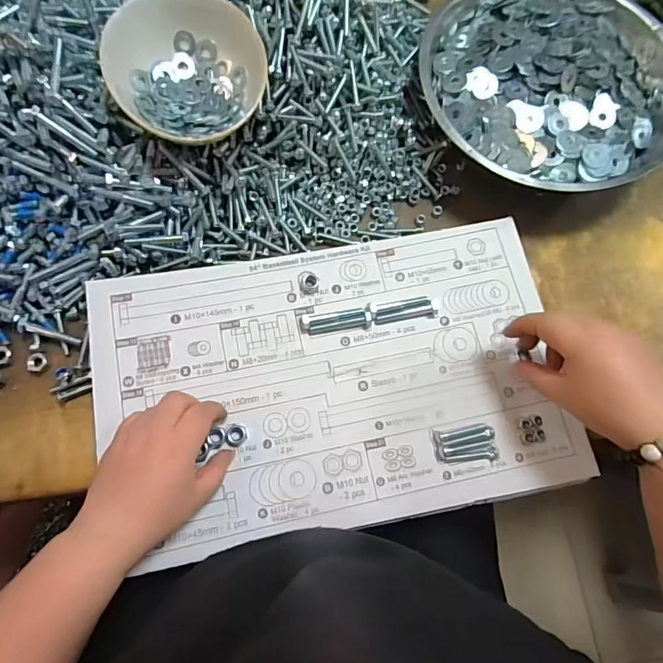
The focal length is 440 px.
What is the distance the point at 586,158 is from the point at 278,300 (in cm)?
31.5

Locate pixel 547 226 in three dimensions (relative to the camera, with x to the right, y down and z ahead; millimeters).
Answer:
(218, -106, 459)

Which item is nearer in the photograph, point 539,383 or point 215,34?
point 539,383

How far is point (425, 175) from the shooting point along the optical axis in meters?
0.450

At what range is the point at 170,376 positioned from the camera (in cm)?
36.2

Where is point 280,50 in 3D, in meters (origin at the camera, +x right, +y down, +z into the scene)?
(-0.047, -0.257, 0.408)

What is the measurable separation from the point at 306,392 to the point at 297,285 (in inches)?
3.85

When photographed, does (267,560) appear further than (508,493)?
No

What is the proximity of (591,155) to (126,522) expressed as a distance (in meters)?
0.491

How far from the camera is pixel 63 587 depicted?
0.249 m

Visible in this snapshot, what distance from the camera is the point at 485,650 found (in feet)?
0.655

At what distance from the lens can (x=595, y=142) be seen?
42.5 cm

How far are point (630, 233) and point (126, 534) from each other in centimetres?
53.3

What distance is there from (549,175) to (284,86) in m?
0.261

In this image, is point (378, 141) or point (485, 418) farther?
point (378, 141)

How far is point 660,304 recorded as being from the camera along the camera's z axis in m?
0.449

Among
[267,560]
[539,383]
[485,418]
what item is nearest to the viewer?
[267,560]

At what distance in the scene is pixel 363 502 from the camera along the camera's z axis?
0.349 m

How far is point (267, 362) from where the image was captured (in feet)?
1.240

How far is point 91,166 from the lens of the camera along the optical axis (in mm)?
374

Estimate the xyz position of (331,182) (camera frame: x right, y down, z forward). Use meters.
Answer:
(-0.001, -0.147, 0.438)

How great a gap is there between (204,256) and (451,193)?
10.06 inches

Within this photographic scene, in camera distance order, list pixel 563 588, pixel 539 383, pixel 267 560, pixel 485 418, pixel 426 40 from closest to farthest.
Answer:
pixel 267 560
pixel 539 383
pixel 485 418
pixel 426 40
pixel 563 588
